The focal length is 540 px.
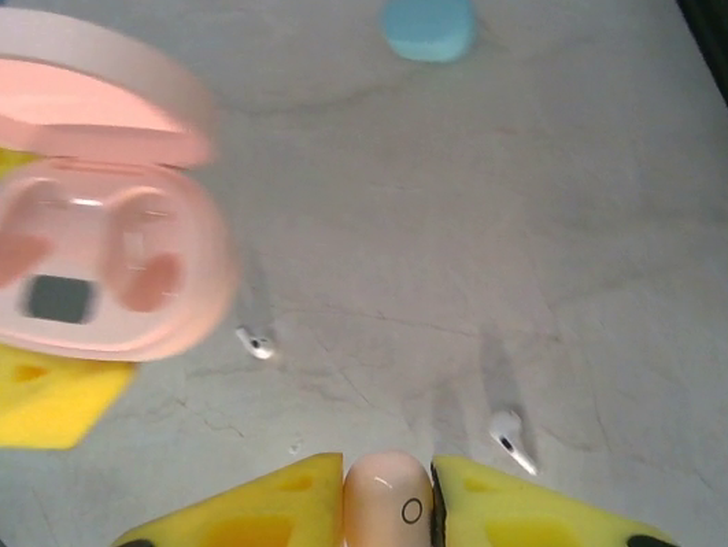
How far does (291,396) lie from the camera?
0.324 metres

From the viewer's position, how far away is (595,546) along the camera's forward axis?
2.37 inches

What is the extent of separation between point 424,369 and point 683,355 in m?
0.127

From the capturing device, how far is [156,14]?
0.466m

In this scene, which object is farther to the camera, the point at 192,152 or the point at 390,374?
the point at 390,374

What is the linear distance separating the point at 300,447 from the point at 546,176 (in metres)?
0.208

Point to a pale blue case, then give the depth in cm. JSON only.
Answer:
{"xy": [429, 22], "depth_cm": 32.2}

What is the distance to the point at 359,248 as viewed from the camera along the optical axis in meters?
0.330

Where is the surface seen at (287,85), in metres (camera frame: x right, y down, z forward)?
(-0.054, -0.134, 0.387)

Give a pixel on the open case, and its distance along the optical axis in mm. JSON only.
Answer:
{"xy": [85, 272], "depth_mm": 105}

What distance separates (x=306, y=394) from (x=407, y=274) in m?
0.093

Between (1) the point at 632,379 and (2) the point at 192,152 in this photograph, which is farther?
(1) the point at 632,379

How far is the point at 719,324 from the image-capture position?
9.62 inches

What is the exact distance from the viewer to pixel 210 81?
1.376 feet

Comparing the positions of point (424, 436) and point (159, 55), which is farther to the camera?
point (424, 436)

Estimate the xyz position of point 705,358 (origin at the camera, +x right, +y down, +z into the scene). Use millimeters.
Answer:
(159, 40, 243)

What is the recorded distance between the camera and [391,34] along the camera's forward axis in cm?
33.3

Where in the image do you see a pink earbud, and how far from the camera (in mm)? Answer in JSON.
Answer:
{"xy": [390, 513], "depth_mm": 87}

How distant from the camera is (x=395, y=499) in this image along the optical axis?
0.289ft

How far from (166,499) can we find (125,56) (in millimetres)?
325
